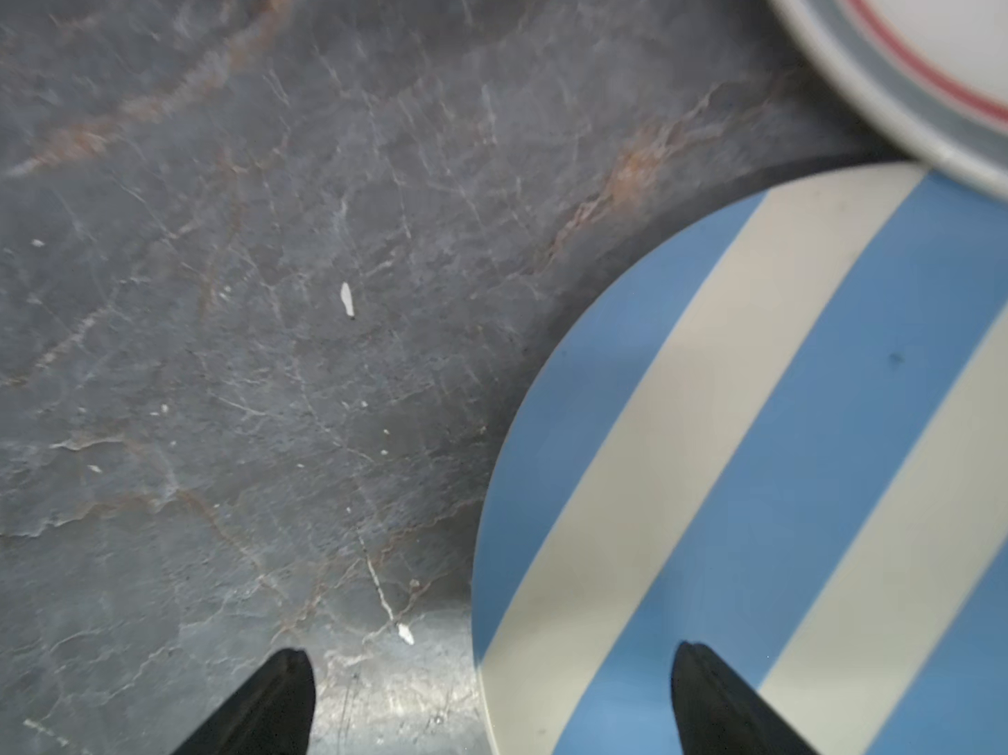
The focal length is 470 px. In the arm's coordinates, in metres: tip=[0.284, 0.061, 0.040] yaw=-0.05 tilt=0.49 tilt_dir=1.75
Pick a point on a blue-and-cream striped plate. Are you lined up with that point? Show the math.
Blue-and-cream striped plate: pixel (849, 459)
Going straight down, the gripper lands at: (496, 619)
Gap right in the image ~ 0.087 m
Gap up in the image ~ 0.038 m
Image right, in the arm's axes = (cos(yaw), sin(yaw)) = (cos(-0.05), sin(-0.05)) = (0.999, -0.050)
Image up, in the arm's axes = (-sin(yaw), cos(yaw)) = (0.050, 0.999)
Move = gap right * image right + gap up * image up = 0.087 * (0.999, -0.050) + 0.038 * (0.050, 0.999) = (0.089, 0.034) m
New position = tip + move = (0.284, 0.061) + (0.089, 0.034) = (0.373, 0.095) m
Length of the move = sqrt(0.089**2 + 0.034**2) = 0.095 m
Lined up (within 0.02 m)? 0.095 >= 0.02, so no
